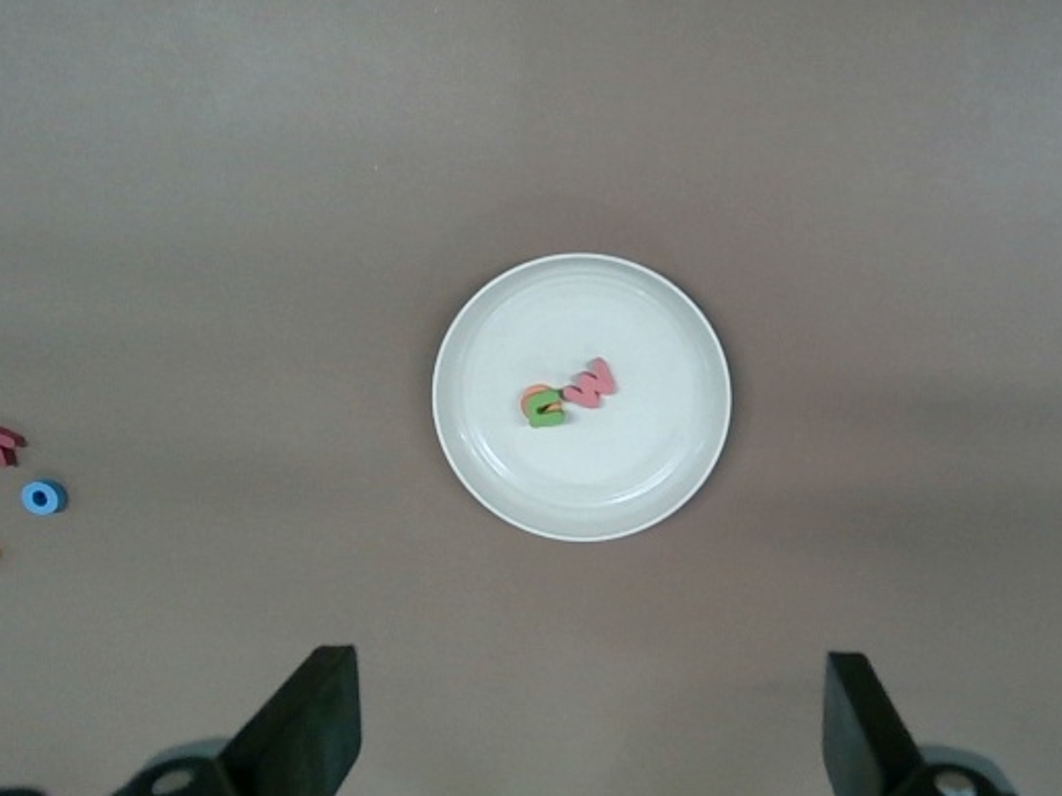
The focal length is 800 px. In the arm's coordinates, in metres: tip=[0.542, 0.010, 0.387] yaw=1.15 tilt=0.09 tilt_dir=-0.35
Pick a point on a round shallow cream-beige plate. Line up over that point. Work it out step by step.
Round shallow cream-beige plate: pixel (478, 327)
Where the gripper would land: (625, 355)
Error right in the picture ~ -0.098 m
Error up in the picture ~ 0.022 m
Picture right, in the arm's axes = (cos(yaw), sin(yaw)) = (cos(1.15), sin(1.15)) = (0.408, 0.913)
Picture up, in the arm's axes = (-sin(yaw), cos(yaw)) = (-0.913, 0.408)
Move = error right * picture right + error up * picture up = -0.098 * (0.408, 0.913) + 0.022 * (-0.913, 0.408) = (-0.060, -0.080) m
Goal = tip + move = (0.542, 0.010) + (-0.060, -0.080) = (0.482, -0.070) m
Length of the move = sqrt((-0.060)**2 + (-0.080)**2) = 0.100 m
Lined up before the move (within 0.02 m)? 0.100 >= 0.02, so no
